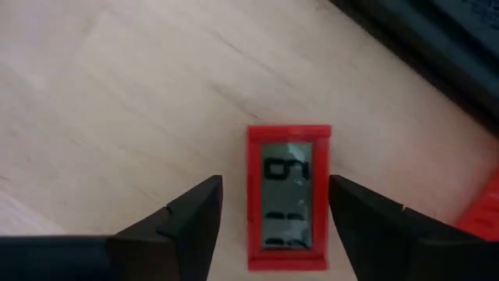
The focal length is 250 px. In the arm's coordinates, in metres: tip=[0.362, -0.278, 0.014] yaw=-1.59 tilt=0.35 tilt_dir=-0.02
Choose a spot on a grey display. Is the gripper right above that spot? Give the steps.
Grey display: pixel (288, 194)
Going straight down, the gripper lands at: (275, 186)
Error right in the image ≈ 0.004 m
Error up in the image ≈ -0.001 m
Image right, in the arm's axes = (cos(yaw), sin(yaw)) = (cos(-1.59), sin(-1.59)) = (-0.019, -1.000)
Image up, in the arm's axes = (-sin(yaw), cos(yaw)) = (1.000, -0.019)
Move = error right · image right + error up · image up = 0.004 · (-0.019, -1.000) + (-0.001) · (1.000, -0.019) = (-0.001, -0.004) m
New position = tip + move = (0.362, -0.278) + (-0.001, -0.004) = (0.361, -0.282) m
Length of the move = √((-0.001)² + (-0.004)²) = 0.004 m
Lined up (within 0.02 m)? 0.004 < 0.02, so yes
